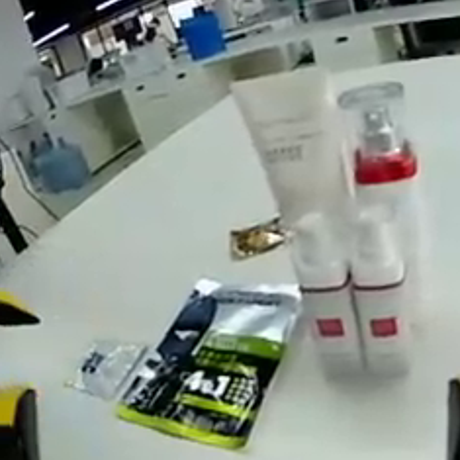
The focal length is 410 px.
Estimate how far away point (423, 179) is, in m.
0.437
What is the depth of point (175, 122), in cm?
296.9
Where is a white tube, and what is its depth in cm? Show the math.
Pixel: (290, 116)
Endpoints: (259, 158), (340, 140)
Span in pixels = sqrt((340 - 259)^2 + (158 - 140)^2) = 83 px
Physical span: about 4.9 cm
Depth = focal length * physical span / span in pixels = 410 * 4.9 / 83 = 24.2 cm
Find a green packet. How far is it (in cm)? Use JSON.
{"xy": [198, 390], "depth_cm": 26.9}
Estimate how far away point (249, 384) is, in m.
0.263
